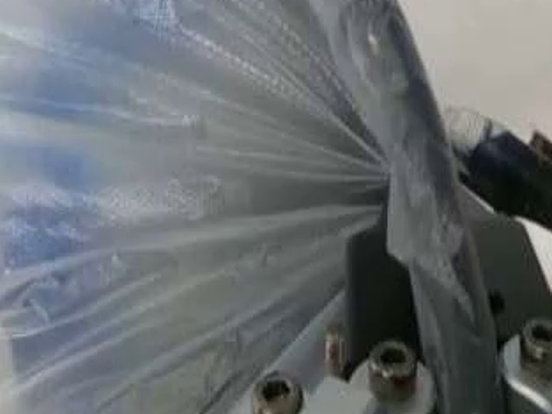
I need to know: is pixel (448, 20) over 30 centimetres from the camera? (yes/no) yes
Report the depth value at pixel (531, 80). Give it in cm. about 39.7 centimetres
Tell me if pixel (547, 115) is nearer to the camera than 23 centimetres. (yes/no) no
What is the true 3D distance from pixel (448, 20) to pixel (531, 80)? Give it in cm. about 8.0 centimetres
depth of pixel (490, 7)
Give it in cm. about 37.4 centimetres
